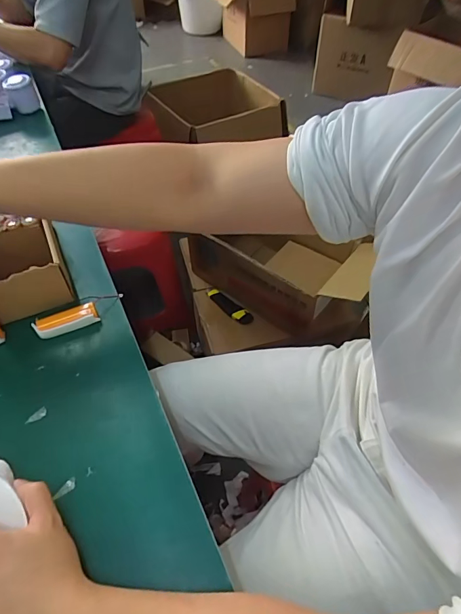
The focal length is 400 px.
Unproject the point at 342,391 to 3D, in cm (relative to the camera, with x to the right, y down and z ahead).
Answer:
(15.9, 12.0, 56.8)

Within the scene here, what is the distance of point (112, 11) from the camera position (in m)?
1.243

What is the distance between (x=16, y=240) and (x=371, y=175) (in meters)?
0.443

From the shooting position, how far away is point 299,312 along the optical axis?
916mm

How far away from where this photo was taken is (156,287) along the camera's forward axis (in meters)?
1.203

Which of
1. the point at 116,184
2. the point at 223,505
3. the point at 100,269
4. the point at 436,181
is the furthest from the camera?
the point at 223,505

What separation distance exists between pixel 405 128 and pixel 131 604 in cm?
40.8

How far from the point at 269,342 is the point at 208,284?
24.3 cm

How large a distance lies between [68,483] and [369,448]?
1.111 ft

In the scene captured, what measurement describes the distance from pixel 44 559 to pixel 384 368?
1.086 feet

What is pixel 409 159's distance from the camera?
28.8cm

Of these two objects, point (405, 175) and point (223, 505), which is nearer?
point (405, 175)

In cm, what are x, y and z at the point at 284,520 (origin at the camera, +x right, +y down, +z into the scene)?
(7.3, 28.7, 54.0)

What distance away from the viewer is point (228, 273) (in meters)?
1.054

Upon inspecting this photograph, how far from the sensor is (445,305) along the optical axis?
12.01 inches

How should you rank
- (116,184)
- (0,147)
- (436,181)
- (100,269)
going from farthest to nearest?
(0,147) → (100,269) → (116,184) → (436,181)

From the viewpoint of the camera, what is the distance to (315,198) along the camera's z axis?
348 mm

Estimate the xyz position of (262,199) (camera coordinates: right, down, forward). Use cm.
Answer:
(3.3, -11.1, 41.5)

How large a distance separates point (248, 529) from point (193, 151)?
0.514 m

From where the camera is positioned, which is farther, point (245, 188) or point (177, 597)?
point (245, 188)

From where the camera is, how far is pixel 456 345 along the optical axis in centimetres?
30.4

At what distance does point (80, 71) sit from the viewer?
1308 millimetres

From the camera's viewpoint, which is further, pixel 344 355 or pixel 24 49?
pixel 24 49
